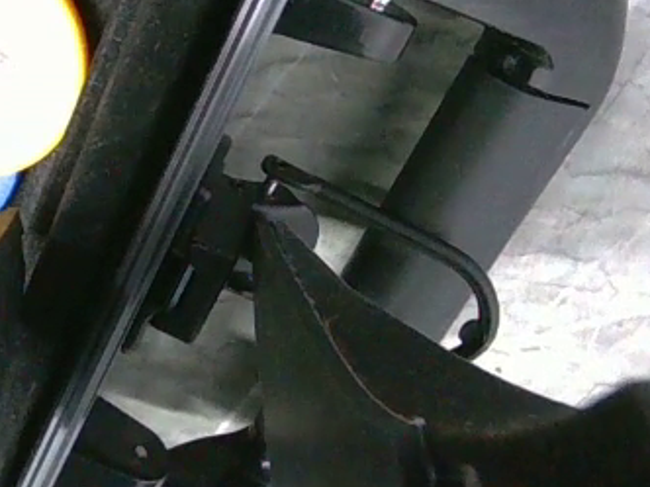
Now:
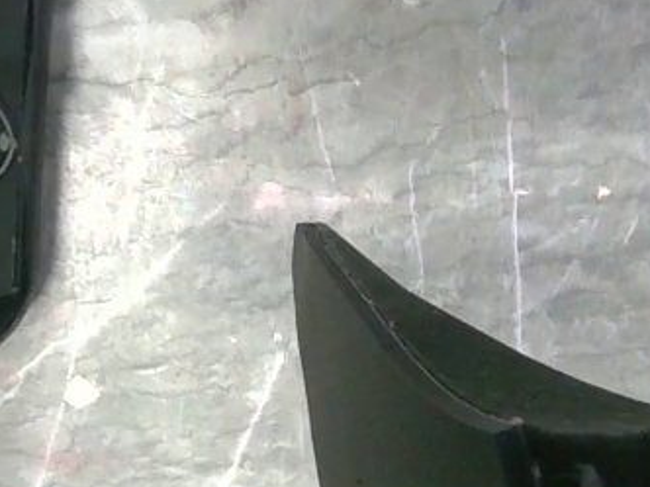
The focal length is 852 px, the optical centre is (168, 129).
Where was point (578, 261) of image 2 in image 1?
out of view
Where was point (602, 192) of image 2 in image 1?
out of view
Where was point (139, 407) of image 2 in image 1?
out of view
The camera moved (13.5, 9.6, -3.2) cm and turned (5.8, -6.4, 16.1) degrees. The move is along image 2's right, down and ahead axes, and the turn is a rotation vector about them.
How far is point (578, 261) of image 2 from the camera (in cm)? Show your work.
In image 1: out of view, so can't triangulate
Depth ≈ 20.1 cm
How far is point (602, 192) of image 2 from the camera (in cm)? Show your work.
In image 1: out of view, so can't triangulate
Depth ≈ 19.5 cm
